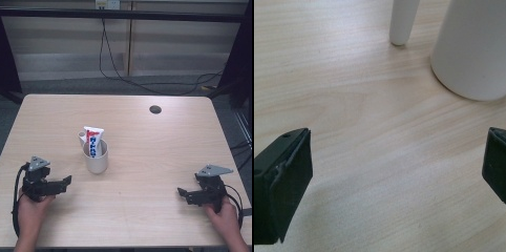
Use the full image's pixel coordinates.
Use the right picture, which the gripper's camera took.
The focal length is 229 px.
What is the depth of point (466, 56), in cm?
14.7
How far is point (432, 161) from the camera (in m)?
0.145
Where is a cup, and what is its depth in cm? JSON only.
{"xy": [501, 44], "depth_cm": 13.0}
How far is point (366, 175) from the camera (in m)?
0.135
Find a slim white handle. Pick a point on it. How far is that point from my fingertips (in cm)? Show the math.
Where the fingertips would meet: at (394, 141), depth ≈ 11.4 cm
Slim white handle: at (403, 20), depth ≈ 17.6 cm
Forward = object depth - fingertip depth = 17.6 - 11.4 = 6.2 cm
Right of the fingertips ≈ 1.3 cm
Down from the fingertips ≈ -8.9 cm
Straight-line distance = sqrt(forward^2 + right^2 + down^2) = sqrt(6.2^2 + 1.3^2 + (-8.9)^2) = 10.9 cm
